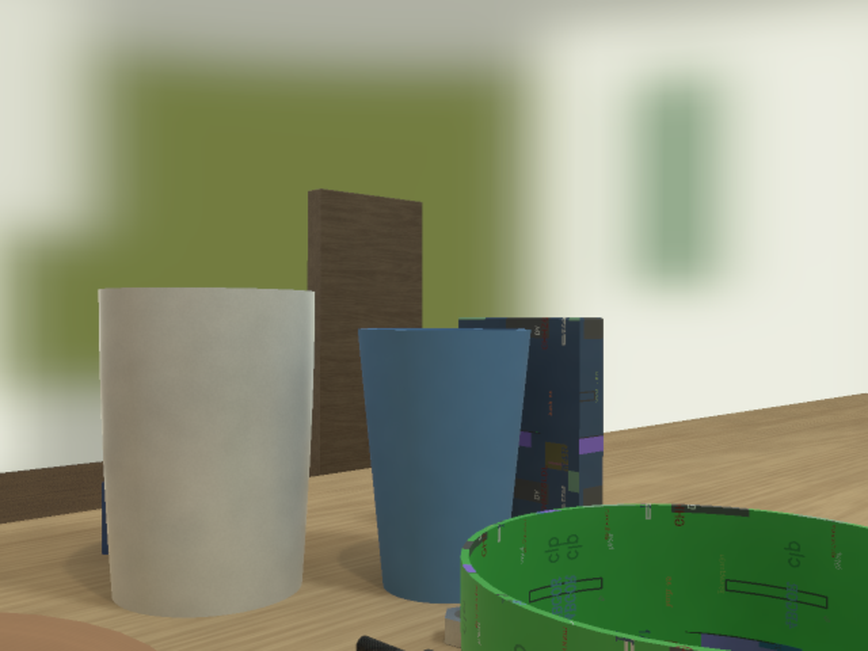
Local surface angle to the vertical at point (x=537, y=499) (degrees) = 0°
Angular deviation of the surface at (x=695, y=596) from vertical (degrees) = 2°
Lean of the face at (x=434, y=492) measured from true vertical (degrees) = 6°
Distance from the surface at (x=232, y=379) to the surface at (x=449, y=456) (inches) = 3.2 inches
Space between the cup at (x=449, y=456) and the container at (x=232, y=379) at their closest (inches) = 0.7 inches
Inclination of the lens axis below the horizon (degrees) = 0°
